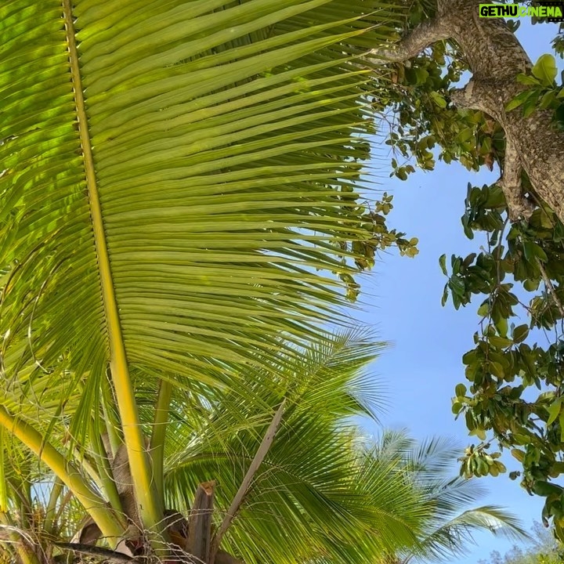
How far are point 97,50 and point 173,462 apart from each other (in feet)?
3.80

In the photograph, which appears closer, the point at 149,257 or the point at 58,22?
the point at 58,22

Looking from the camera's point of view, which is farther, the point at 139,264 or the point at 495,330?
the point at 495,330

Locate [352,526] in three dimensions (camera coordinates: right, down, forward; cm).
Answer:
(25, 88, 207)

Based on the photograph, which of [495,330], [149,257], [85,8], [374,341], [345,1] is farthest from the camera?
[374,341]

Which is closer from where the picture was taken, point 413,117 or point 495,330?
point 495,330

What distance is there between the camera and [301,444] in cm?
204

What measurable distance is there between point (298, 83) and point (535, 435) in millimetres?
846

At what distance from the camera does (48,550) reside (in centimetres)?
118

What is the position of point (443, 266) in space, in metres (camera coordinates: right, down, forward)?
(0.34, -0.03, 1.20)

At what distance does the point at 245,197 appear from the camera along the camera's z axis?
0.73 meters

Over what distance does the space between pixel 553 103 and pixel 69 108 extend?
2.27 ft

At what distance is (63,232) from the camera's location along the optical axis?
742 millimetres

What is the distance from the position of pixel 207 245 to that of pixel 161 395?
60cm

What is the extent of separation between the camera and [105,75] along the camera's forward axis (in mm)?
665

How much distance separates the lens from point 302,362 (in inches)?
39.9

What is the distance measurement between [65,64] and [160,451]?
0.76 metres

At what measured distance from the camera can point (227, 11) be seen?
62 centimetres

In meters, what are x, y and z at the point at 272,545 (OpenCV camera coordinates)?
(-0.03, 0.81, 1.75)

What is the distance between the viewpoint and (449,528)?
18.3 feet

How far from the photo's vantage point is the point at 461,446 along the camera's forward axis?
5.87m

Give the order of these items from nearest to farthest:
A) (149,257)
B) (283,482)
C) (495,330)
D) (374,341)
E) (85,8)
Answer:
(85,8) → (149,257) → (495,330) → (283,482) → (374,341)

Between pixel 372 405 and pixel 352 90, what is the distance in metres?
2.40
